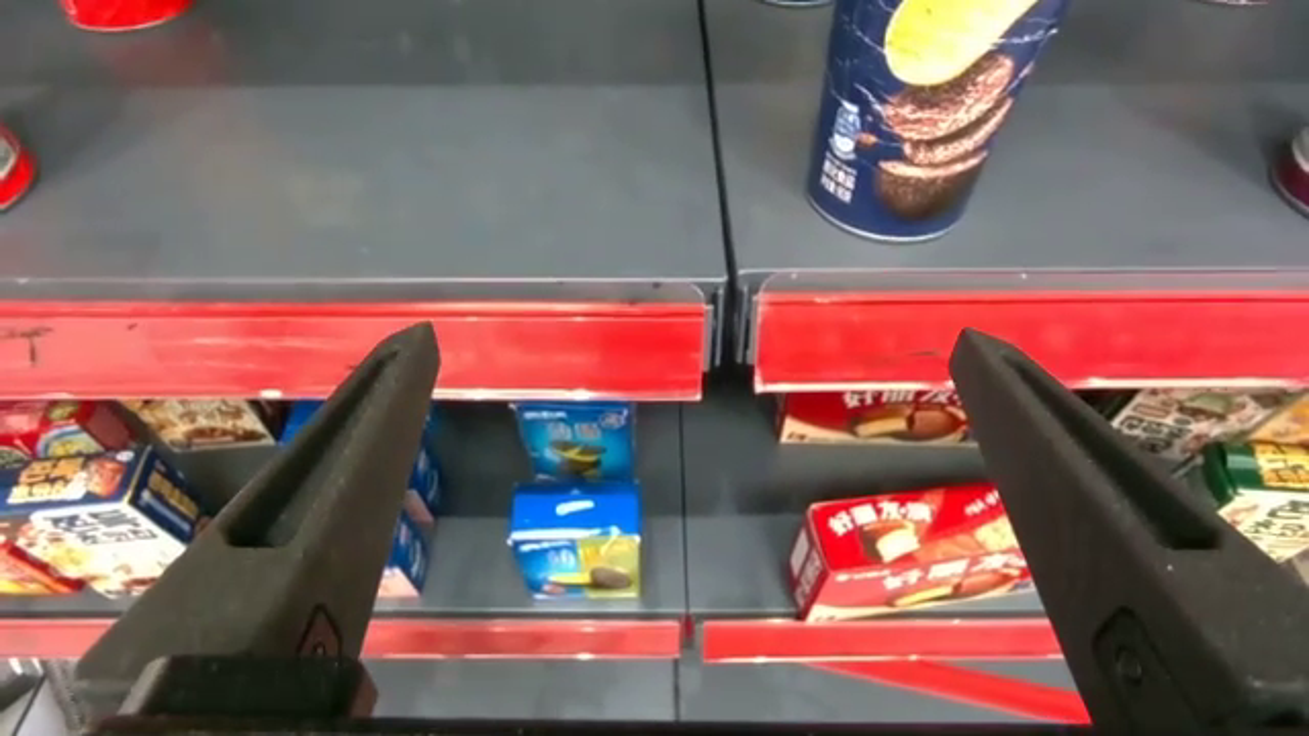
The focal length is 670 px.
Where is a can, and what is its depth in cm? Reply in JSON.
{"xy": [929, 58], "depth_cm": 21.6}
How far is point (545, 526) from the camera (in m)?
0.51
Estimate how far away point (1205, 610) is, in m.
0.07
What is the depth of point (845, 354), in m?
0.27
